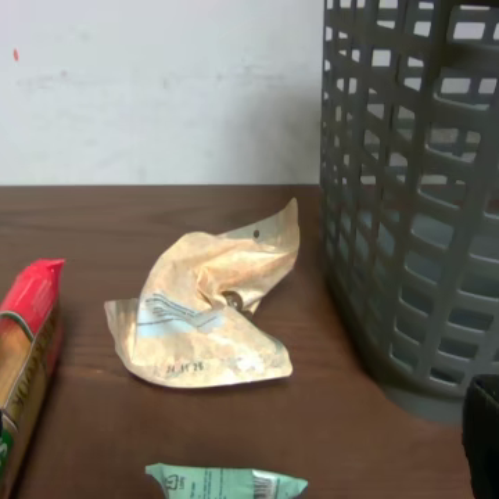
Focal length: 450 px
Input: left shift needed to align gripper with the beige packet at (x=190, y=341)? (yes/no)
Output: yes
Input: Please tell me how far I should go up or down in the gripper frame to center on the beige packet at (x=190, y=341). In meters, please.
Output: For the arm to point straight at the beige packet at (x=190, y=341), its up/down shift in the gripper frame is 0.115 meters down.
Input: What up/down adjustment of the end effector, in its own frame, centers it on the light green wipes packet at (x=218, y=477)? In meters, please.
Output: For the arm to point straight at the light green wipes packet at (x=218, y=477), its up/down shift in the gripper frame is 0.130 meters down.
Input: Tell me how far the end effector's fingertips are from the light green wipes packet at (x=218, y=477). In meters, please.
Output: Around 0.153 meters to the light green wipes packet at (x=218, y=477).
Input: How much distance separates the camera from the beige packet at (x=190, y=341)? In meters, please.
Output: Somewhere near 0.301 meters.
